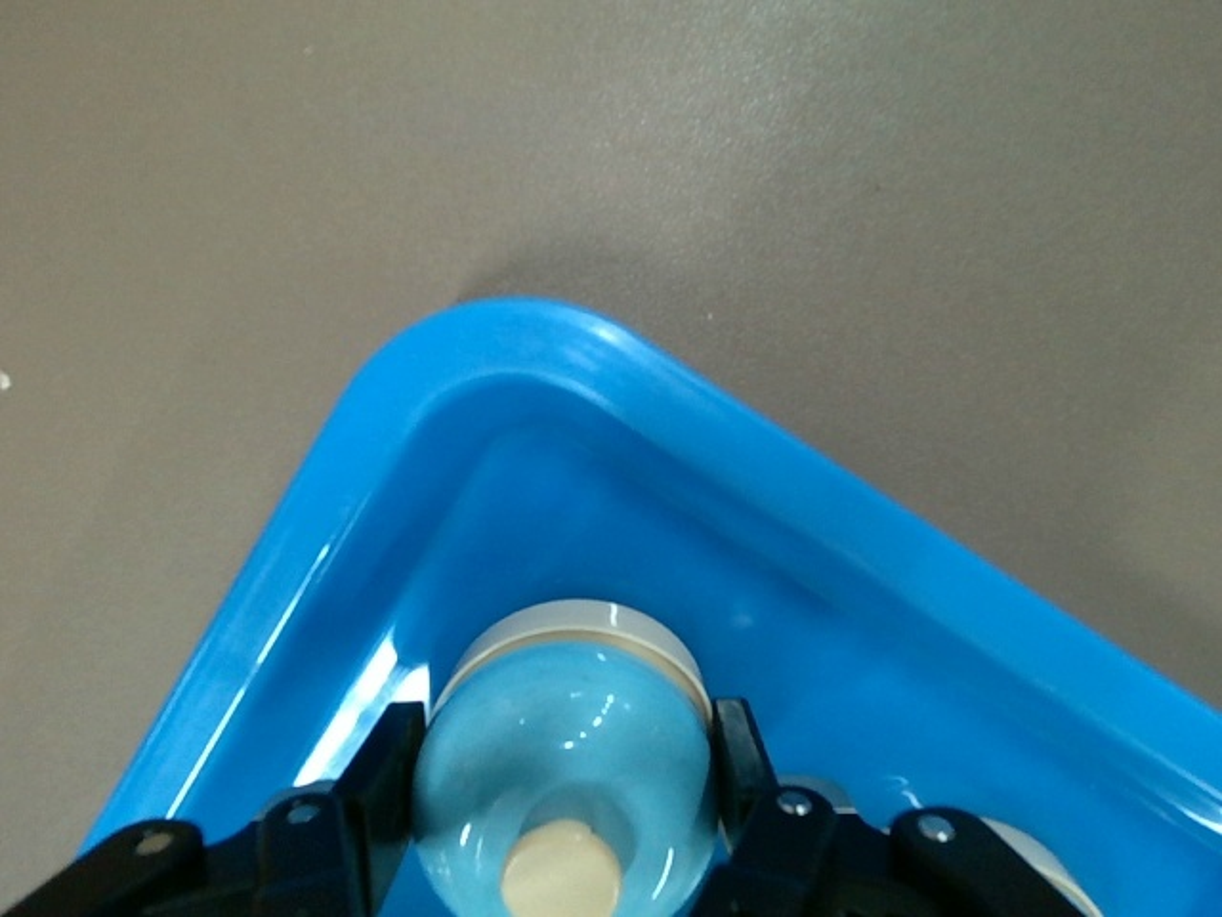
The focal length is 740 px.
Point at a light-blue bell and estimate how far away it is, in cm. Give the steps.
Position in the image: (573, 717)
Endpoints: (419, 758), (711, 758)
Apparent span = 711 − 419 = 292 px
Actual span ≈ 5.3 cm
Distance from the camera = focal length × actual span ÷ apparent span = 740 × 5.3 ÷ 292 = 13.4 cm
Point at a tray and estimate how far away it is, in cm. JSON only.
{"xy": [325, 554], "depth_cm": 12.9}
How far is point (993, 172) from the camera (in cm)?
15.1
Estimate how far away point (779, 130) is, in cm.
15.0
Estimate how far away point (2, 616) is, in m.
0.167
